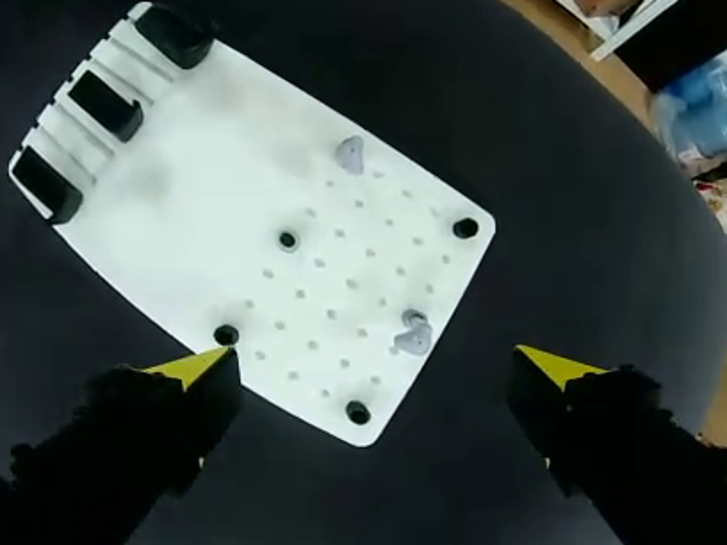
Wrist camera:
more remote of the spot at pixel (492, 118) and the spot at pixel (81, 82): The spot at pixel (492, 118)
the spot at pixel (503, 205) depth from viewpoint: 0.228 meters
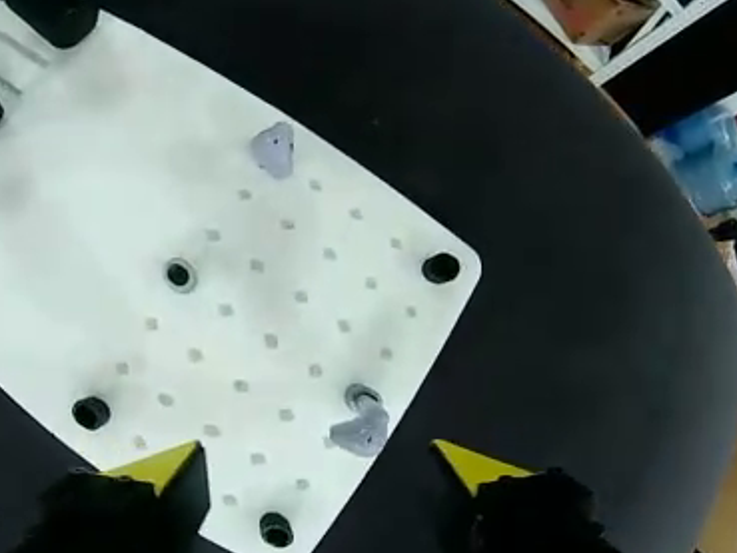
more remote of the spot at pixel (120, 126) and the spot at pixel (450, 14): The spot at pixel (450, 14)
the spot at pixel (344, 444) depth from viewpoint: 0.120 meters
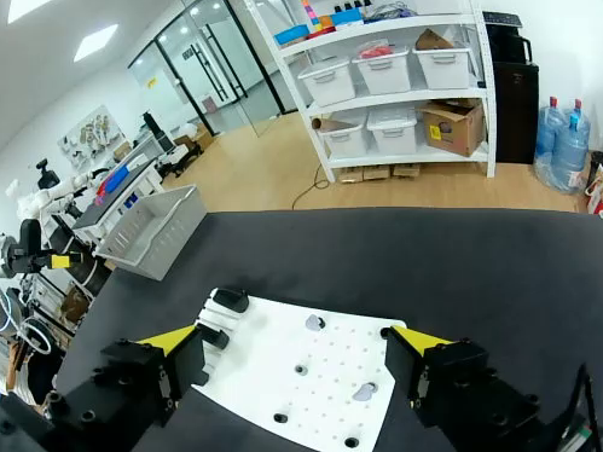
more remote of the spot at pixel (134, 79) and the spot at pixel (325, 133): The spot at pixel (134, 79)
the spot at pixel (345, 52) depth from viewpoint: 1.485 meters
